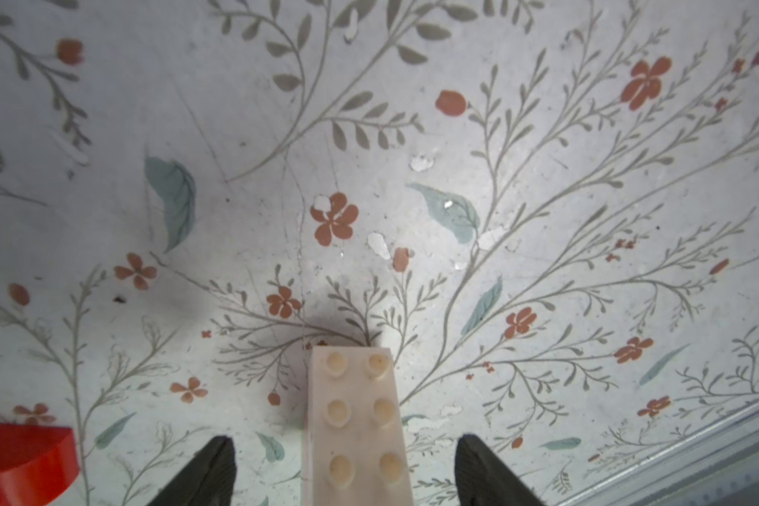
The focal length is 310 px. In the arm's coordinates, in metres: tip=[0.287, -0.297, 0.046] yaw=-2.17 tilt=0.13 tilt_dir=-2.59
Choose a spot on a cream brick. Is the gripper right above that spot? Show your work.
Cream brick: at (357, 448)
Spot straight below the gripper: (353, 453)
Gap right in the image ~ 0.002 m
Gap up in the image ~ -0.003 m
Image right, in the arm's axes = (cos(yaw), sin(yaw)) = (cos(-2.17), sin(-2.17)) = (-0.564, -0.826)
Image up, in the arm's axes = (-sin(yaw), cos(yaw)) = (0.826, -0.564)
Move = gap right * image right + gap up * image up = 0.002 * (-0.564, -0.826) + (-0.003) * (0.826, -0.564) = (-0.004, 0.000) m
Goal = tip + move = (0.287, -0.297) + (-0.004, 0.000) = (0.283, -0.297) m
Distance to move = sqrt((-0.004)**2 + 0.000**2) = 0.004 m
Lined up (within 0.02 m)? 0.004 < 0.02, so yes
